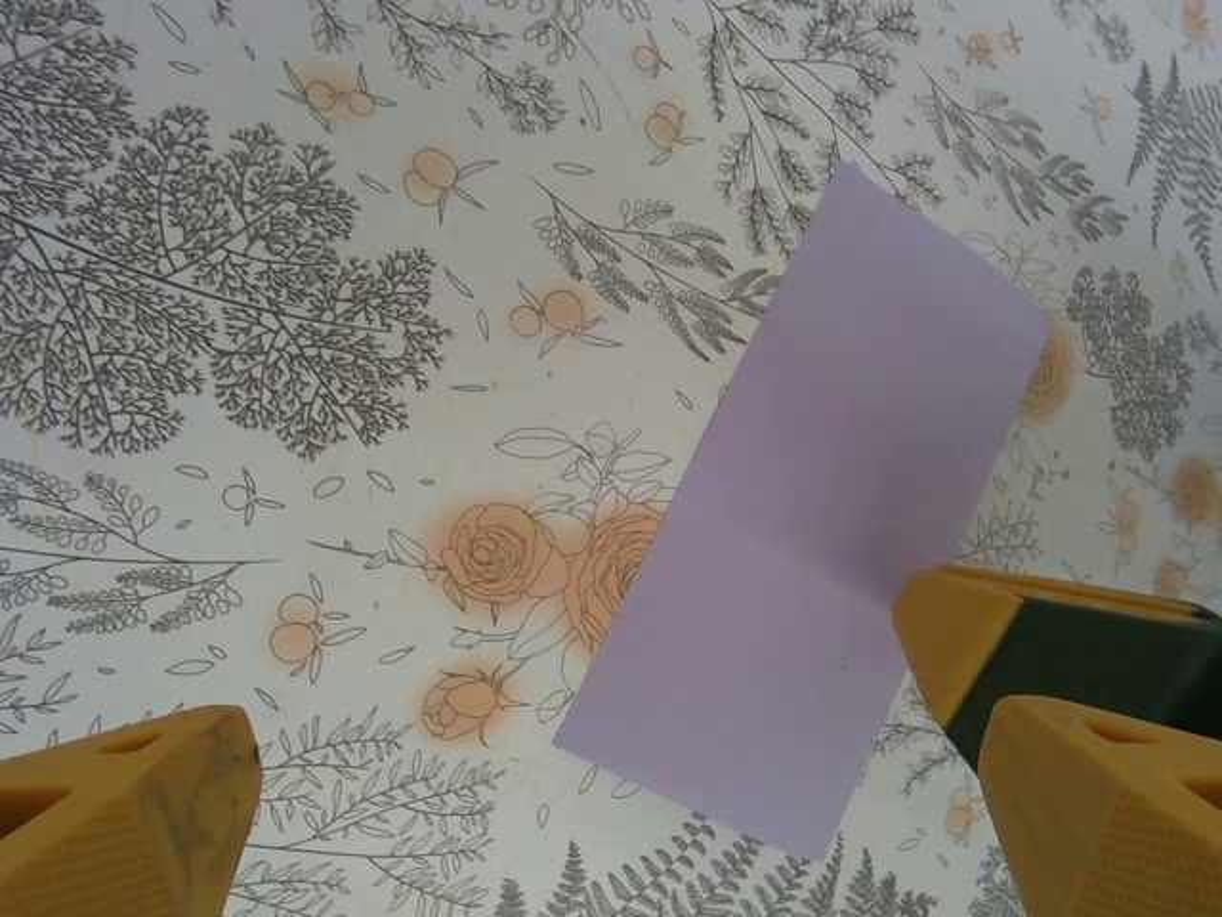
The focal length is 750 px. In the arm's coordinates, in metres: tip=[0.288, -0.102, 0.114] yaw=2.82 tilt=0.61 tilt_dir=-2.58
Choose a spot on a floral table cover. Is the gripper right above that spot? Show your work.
Floral table cover: pixel (384, 287)
Where the gripper would land: (450, 604)
Gap right in the picture ≈ -0.016 m
Gap up in the picture ≈ 0.079 m
Picture right, in the arm's axes = (cos(yaw), sin(yaw)) = (cos(2.82), sin(2.82)) = (-0.949, 0.316)
Picture up, in the arm's axes = (-sin(yaw), cos(yaw)) = (-0.316, -0.949)
Move = gap right × picture right + gap up × picture up = -0.016 × (-0.949, 0.316) + 0.079 × (-0.316, -0.949) = (-0.010, -0.080) m
Goal = tip + move = (0.288, -0.102) + (-0.010, -0.080) = (0.278, -0.182) m
Distance to move = √((-0.010)² + (-0.080)²) = 0.081 m
Lined up (within 0.02 m)? 0.081 ≥ 0.02, so no
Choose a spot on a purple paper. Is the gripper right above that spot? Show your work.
Purple paper: pixel (745, 677)
Where the gripper would land: (450, 604)
Gap right in the picture ≈ 0.089 m
Gap up in the picture ≈ -0.029 m
Picture right, in the arm's axes = (cos(yaw), sin(yaw)) = (cos(2.82), sin(2.82)) = (-0.949, 0.316)
Picture up, in the arm's axes = (-sin(yaw), cos(yaw)) = (-0.316, -0.949)
Move = gap right × picture right + gap up × picture up = 0.089 × (-0.949, 0.316) + (-0.029) × (-0.316, -0.949) = (-0.075, 0.056) m
Goal = tip + move = (0.288, -0.102) + (-0.075, 0.056) = (0.213, -0.046) m
Distance to move = √((-0.075)² + 0.056²) = 0.094 m
Lined up (within 0.02 m)? 0.094 ≥ 0.02, so no
